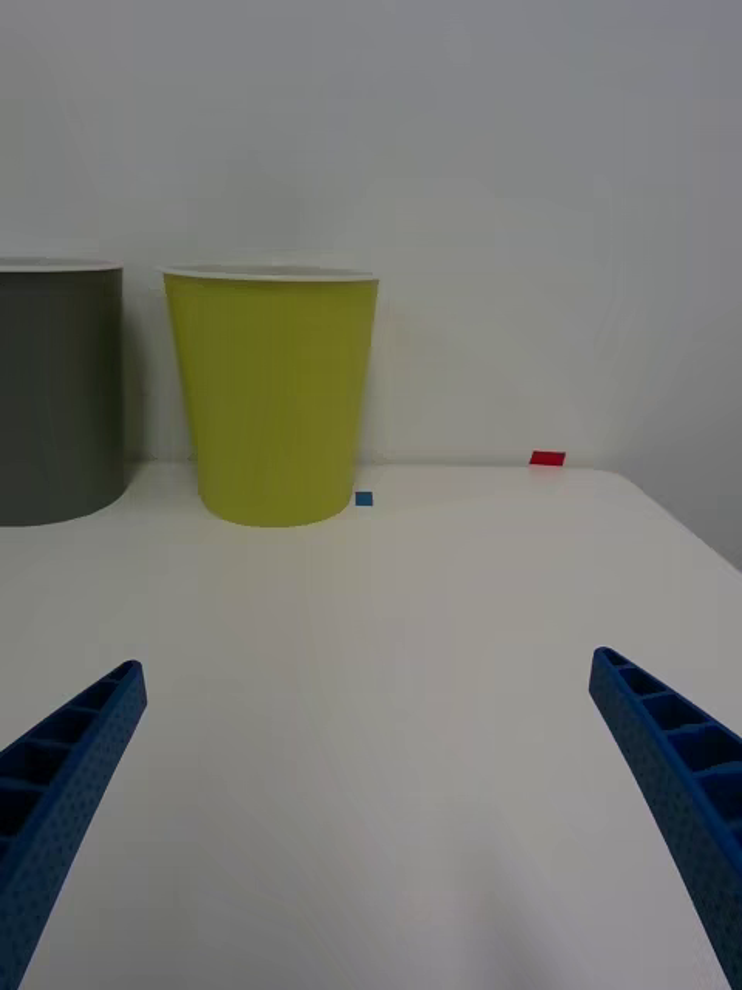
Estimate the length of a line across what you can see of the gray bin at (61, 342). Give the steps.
Actual size ~ 23.3 cm
Edge pixels: (62, 262), (62, 518)
Size in pixels = 518 - 262 = 256 px
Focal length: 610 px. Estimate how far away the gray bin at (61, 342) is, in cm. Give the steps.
Distance from the camera = focal length * actual size / size in pixels = 610 * 23.3 / 256 = 55.5 cm
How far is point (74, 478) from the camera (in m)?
0.567
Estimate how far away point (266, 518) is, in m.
0.582
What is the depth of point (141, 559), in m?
0.517
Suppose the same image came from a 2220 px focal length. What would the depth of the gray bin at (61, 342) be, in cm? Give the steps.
Distance from the camera = focal length * actual size / size in pixels = 2220 * 23.3 / 256 = 202.1 cm
